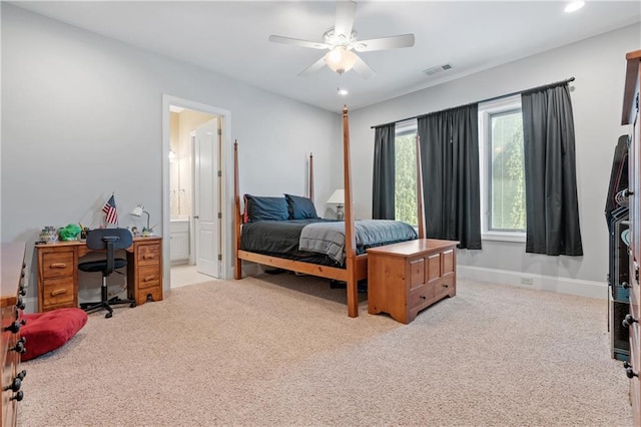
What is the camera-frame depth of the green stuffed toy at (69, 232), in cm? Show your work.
Opposite edges: (58, 232), (81, 232)
Actual size parallel to the image plane ~ 22.3 cm
Apparent size = 81 - 58 = 23 px
Focal length ~ 310 px
Depth = focal length * actual size / apparent size = 310 * 22.3 / 23 = 300.6 cm
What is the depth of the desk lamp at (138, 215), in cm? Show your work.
Opposite edges: (133, 208), (150, 231)
Actual size parallel to the image plane ~ 31.5 cm
Apparent size = sqrt((150 - 133)**2 + (231 - 208)**2) = 29 px
Depth = focal length * actual size / apparent size = 310 * 31.5 / 29 = 336.7 cm
